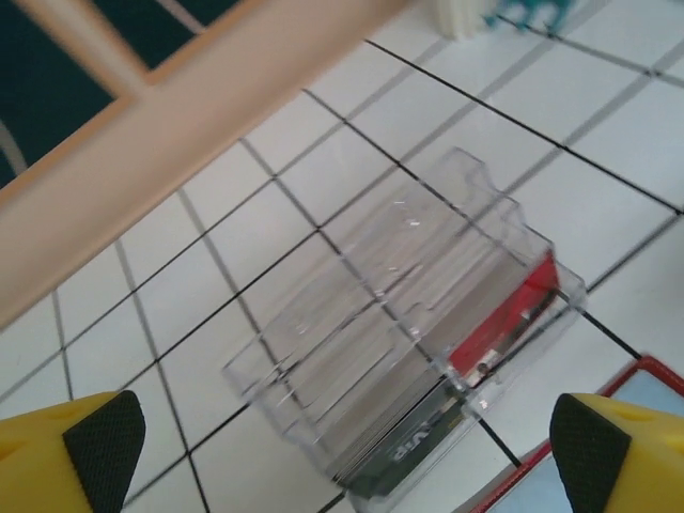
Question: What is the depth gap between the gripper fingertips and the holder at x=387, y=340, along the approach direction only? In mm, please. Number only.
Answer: 195

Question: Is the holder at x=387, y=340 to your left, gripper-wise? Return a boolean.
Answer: false

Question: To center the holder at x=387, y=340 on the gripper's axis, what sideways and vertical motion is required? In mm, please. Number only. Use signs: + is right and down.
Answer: (34, 128)

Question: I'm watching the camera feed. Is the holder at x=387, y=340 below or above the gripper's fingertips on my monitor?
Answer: above

